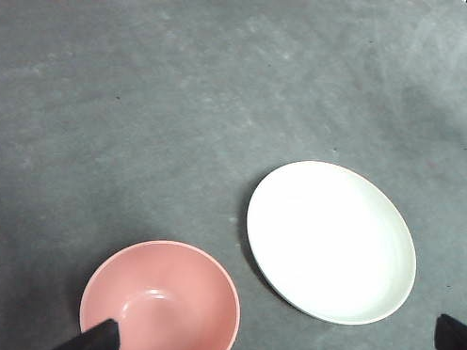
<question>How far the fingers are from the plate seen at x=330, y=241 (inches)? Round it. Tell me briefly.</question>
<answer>The plate seen at x=330, y=241 lies roughly 15in from the fingertips.</answer>
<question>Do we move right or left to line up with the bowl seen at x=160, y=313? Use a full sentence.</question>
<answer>From the hand's current position, the bowl seen at x=160, y=313 is to the left.</answer>
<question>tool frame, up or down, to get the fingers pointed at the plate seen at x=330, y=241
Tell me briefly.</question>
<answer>You'd move down.</answer>
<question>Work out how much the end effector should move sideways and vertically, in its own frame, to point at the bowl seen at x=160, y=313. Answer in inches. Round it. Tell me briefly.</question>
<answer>Move 4in to the left and 5in down.</answer>
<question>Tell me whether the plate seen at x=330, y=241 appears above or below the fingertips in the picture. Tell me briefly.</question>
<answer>In the picture, the plate seen at x=330, y=241 is above the fingertips.</answer>
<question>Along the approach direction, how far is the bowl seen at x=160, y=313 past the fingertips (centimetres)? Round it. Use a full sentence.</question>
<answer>The remaining forward travel before the fingers are even with the bowl seen at x=160, y=313 is 23cm.</answer>
